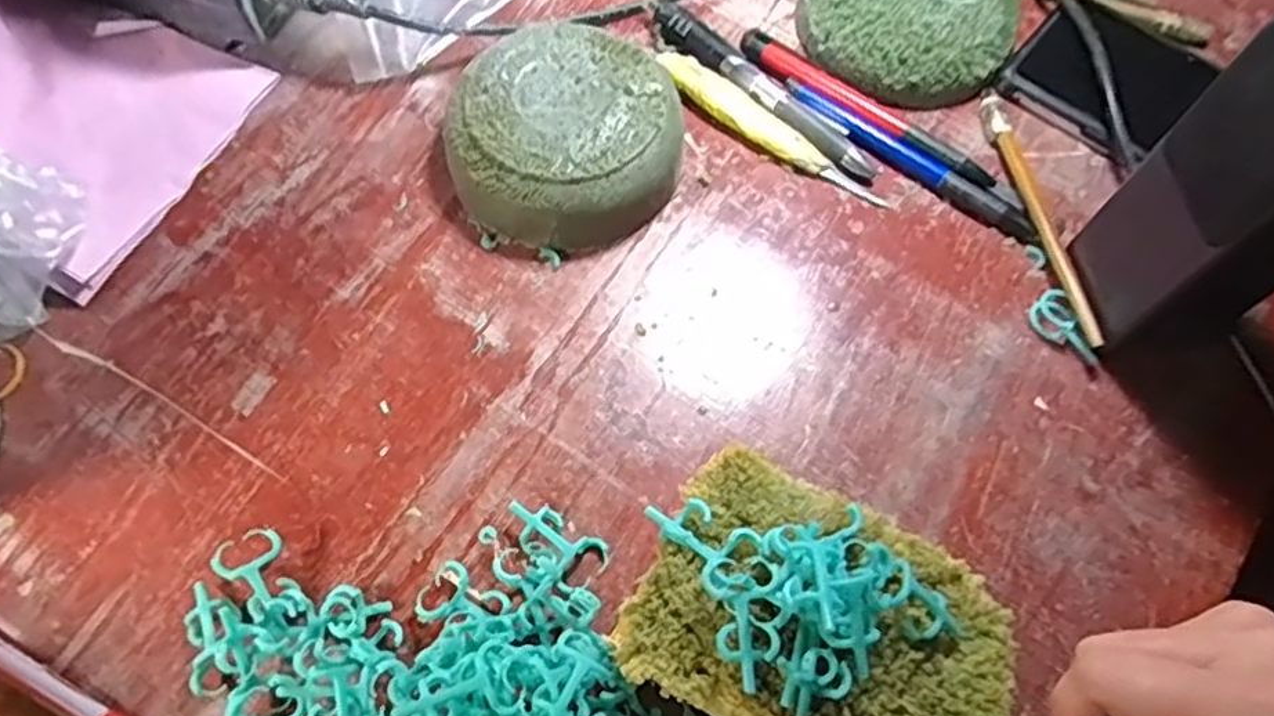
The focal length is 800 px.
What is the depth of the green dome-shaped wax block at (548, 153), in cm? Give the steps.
Opposite edges: (441, 139), (684, 139)
Physical size parallel to the image plane: about 11.1 cm
Apparent size = 684 - 441 = 243 px
Depth = focal length * physical size / apparent size = 800 * 11.1 / 243 = 36.5 cm
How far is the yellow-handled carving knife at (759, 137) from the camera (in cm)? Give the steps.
Opposite edges: (666, 51), (872, 205)
Physical size parallel to the image plane: about 12.4 cm
Apparent size = sqrt((872 - 666)^2 + (205 - 51)^2) = 257 px
Depth = focal length * physical size / apparent size = 800 * 12.4 / 257 = 38.6 cm
